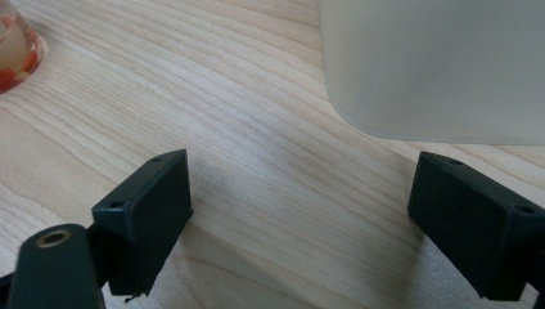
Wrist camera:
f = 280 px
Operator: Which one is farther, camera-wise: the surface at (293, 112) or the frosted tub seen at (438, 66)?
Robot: Looks like the surface at (293, 112).
